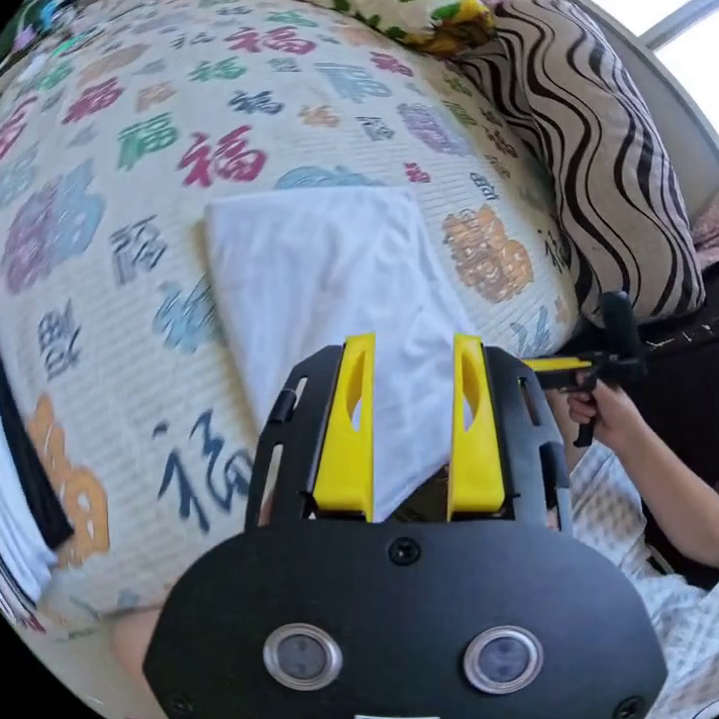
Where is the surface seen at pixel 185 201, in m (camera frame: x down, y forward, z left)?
(-0.182, 0.282, 0.223)

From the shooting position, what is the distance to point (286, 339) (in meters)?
0.292

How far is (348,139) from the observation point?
1.232 feet

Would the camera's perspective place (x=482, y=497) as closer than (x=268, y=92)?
Yes

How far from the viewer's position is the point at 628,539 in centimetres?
22.5

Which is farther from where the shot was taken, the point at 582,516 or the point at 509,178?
the point at 509,178

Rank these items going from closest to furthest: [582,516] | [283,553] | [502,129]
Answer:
[283,553]
[582,516]
[502,129]

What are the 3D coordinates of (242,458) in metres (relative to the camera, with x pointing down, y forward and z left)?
(0.099, 0.267, 0.118)

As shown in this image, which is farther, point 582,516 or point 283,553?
point 582,516

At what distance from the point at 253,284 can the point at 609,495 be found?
0.539 metres

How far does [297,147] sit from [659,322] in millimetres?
827

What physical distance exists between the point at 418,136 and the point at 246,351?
1.641 feet

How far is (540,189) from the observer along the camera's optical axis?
0.572m

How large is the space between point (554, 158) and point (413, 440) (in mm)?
702

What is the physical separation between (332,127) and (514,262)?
403 mm

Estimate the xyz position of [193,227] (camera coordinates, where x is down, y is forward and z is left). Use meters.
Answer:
(-0.145, 0.283, 0.201)

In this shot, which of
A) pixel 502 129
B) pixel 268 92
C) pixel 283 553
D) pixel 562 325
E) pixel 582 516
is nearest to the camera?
pixel 283 553

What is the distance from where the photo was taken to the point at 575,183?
1.384ft

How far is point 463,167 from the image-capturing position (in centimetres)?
46.1

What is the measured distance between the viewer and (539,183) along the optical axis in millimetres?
581

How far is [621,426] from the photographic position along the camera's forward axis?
0.252 meters

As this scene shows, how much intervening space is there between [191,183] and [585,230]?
0.736 metres

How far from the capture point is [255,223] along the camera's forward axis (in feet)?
0.999
